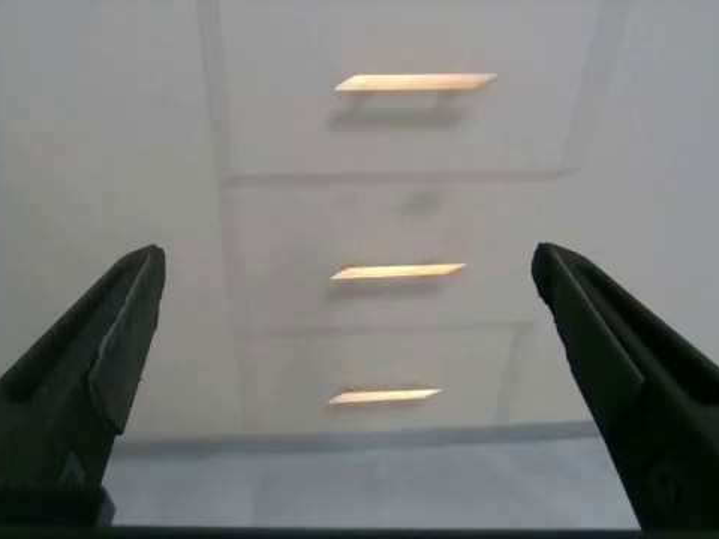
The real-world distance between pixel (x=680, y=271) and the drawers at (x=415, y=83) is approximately 49.3 cm.
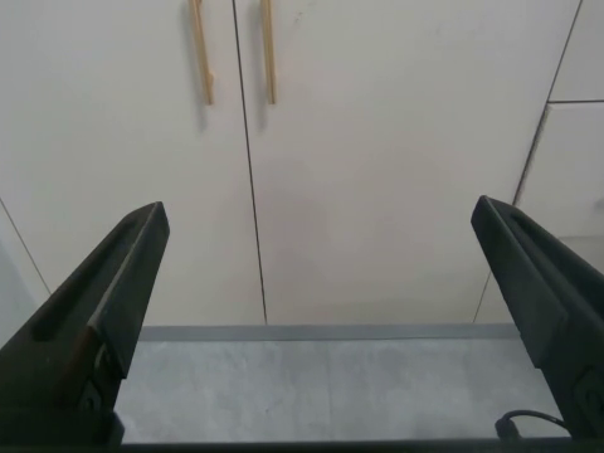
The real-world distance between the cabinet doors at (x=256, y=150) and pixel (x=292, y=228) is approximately 14.8 cm.
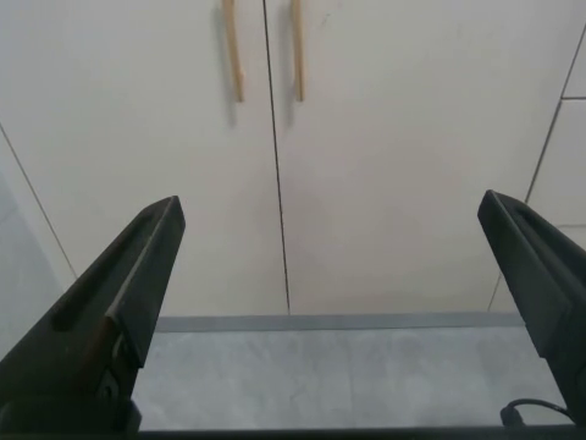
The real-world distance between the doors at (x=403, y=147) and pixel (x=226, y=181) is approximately 27.7 cm.
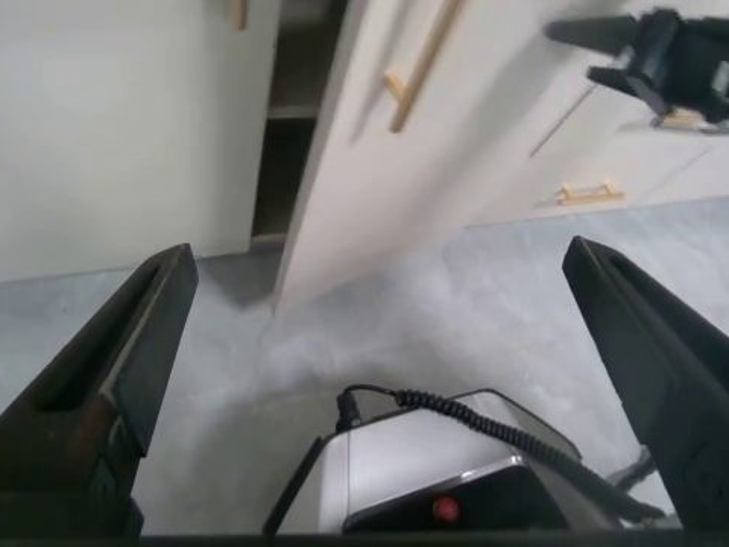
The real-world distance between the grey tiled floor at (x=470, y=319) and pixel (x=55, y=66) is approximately 78.5 cm.
